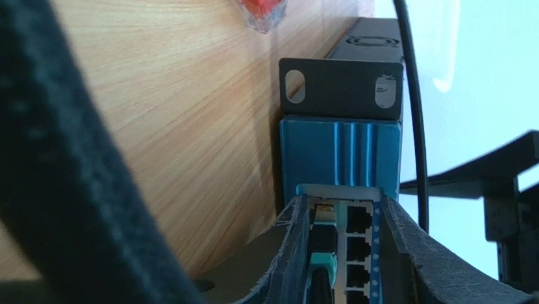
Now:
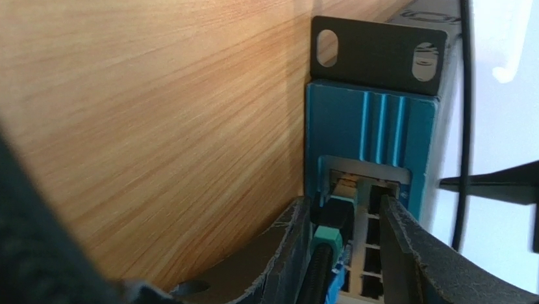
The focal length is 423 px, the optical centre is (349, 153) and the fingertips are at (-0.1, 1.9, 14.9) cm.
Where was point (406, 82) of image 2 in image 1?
[370, 110]
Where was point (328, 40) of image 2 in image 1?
[295, 79]
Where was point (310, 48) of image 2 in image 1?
[279, 87]
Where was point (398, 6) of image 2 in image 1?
[340, 32]
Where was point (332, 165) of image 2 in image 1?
[309, 192]
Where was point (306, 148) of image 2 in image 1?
[282, 178]
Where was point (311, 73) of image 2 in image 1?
[282, 109]
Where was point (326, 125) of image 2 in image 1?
[301, 156]
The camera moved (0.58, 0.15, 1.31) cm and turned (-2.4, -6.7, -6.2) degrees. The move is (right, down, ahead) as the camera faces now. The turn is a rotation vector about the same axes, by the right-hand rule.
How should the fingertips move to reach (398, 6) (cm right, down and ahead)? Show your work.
In image 1: (340, 32)
Lens distortion: small
Without the rotation = (340, 32) rotated by (2.4, 6.7, 6.2) degrees = (404, 14)
Disparity in y = 14 - 6 = 8 px, too small to triangulate
Depth by eye ≈ 28.6 cm
Right of the camera = (x - centre x) · depth / focal length = (398 - 349) · 28.6 / 423 = 3.3 cm
Down from the camera = (y - centre y) · depth / focal length = (6 - 153) · 28.6 / 423 = -9.9 cm
Offset = (right, down, depth) - fingertips = (3.3, -9.9, 28.6) - (-0.1, 1.9, 14.9) = (3.4, -11.8, 13.7) cm
Between the fingers? no
